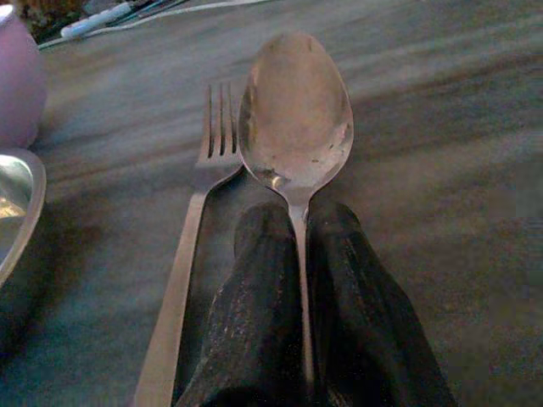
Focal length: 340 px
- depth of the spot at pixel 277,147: 12.1 cm
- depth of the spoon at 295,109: 12.1 cm
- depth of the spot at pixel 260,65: 11.6 cm
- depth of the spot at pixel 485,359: 7.5 cm
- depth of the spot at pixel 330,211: 9.5 cm
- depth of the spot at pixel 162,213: 13.6 cm
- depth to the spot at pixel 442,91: 13.8 cm
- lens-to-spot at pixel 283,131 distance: 12.1 cm
